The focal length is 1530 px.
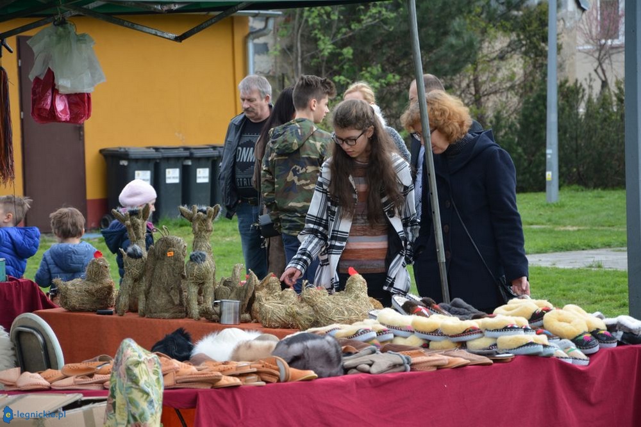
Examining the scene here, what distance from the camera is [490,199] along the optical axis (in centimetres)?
746

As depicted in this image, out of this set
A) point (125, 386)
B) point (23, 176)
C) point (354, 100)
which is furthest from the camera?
point (23, 176)

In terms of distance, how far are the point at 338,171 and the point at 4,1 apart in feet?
6.03

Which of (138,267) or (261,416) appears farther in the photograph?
(138,267)

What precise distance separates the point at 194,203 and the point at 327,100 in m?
14.0

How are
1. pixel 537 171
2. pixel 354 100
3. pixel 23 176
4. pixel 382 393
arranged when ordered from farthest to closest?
1. pixel 537 171
2. pixel 23 176
3. pixel 354 100
4. pixel 382 393

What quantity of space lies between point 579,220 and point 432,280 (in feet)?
54.9

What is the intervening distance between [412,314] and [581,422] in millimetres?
875

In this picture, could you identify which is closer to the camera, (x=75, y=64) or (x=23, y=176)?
(x=75, y=64)

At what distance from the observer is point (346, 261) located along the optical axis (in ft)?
24.9

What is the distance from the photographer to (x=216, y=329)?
276 inches

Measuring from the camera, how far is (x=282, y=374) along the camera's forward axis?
195 inches

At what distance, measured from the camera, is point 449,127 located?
296 inches

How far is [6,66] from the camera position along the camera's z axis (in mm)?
20312

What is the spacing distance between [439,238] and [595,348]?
1.50 metres

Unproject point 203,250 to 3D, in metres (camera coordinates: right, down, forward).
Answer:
(-0.58, 0.18, 7.55)

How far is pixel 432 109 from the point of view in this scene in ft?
24.6

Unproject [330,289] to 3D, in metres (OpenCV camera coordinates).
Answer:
(0.05, 0.37, 7.55)

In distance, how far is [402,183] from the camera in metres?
7.55

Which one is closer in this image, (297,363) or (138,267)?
(297,363)

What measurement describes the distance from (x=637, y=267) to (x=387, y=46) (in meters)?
27.9

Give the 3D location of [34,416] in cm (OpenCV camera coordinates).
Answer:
(-87, 62, 463)

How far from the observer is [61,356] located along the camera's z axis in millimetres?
5897
